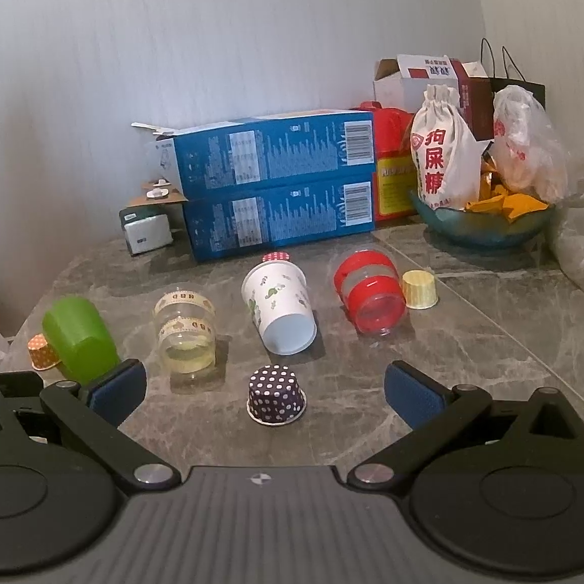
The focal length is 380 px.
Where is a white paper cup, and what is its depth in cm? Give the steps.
Pixel: (274, 289)
Edges: (267, 261), (289, 354)
Size in the image = √((289 - 267)² + (354 - 261)²) = 96 px
Actual size ≈ 9.8 cm
Distance from the camera = focal length × actual size / size in the image = 380 × 9.8 / 96 = 38.8 cm
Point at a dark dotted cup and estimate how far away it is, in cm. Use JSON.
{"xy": [277, 400], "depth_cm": 27.7}
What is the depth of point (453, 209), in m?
0.445
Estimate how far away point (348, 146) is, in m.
0.559
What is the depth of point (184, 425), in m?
0.292
